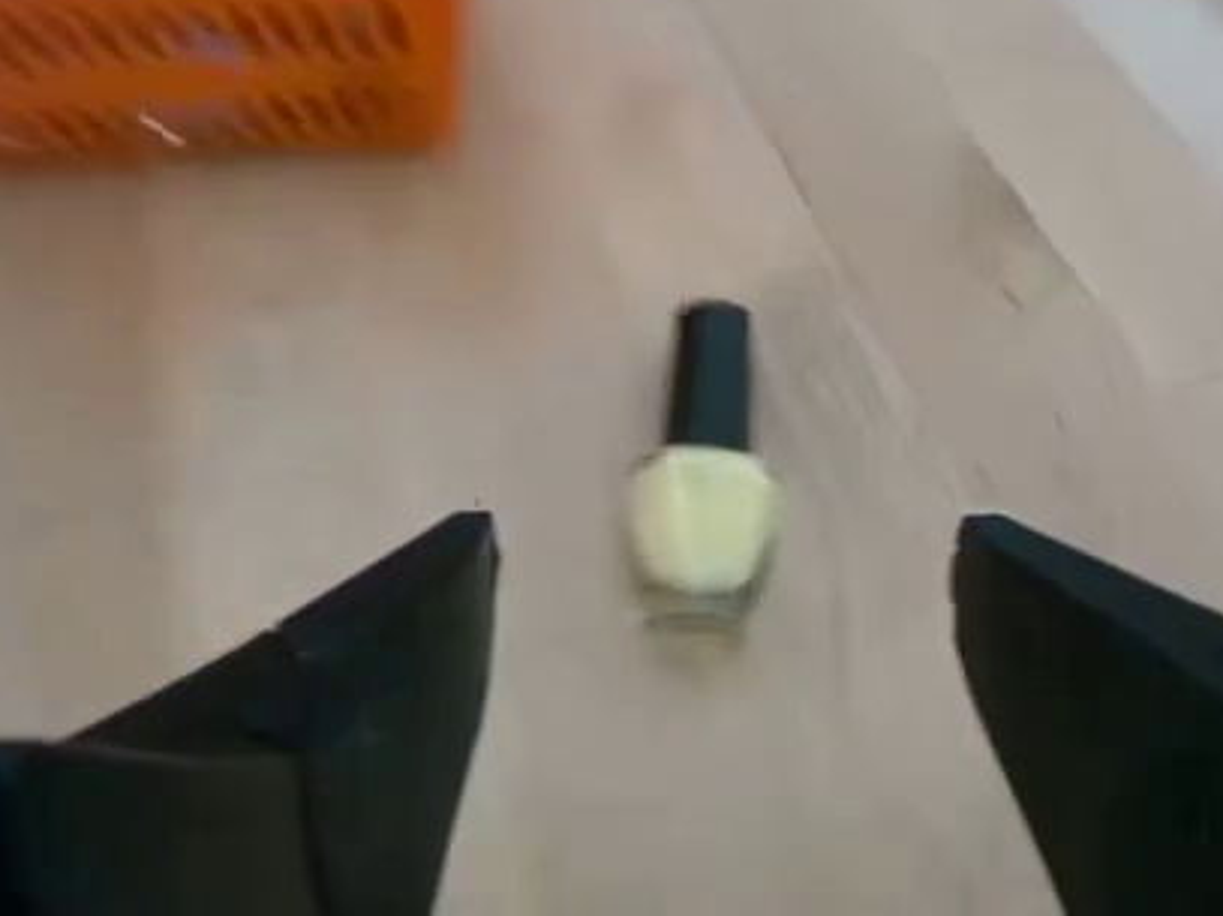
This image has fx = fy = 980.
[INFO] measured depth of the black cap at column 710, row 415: 0.17 m
